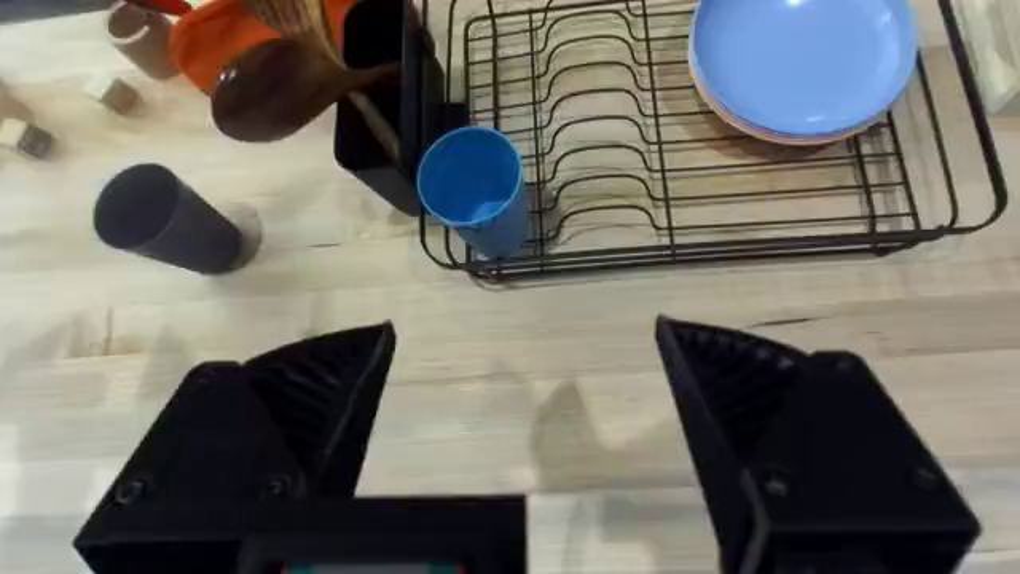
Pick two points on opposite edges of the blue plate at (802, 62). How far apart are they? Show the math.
Actual size ≈ 16.8 cm
Edge pixels: (694, 67), (912, 67)
Size in pixels = 912 - 694 = 218 px
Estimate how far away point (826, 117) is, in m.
0.476
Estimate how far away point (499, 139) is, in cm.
41.6
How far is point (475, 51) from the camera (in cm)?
58.0
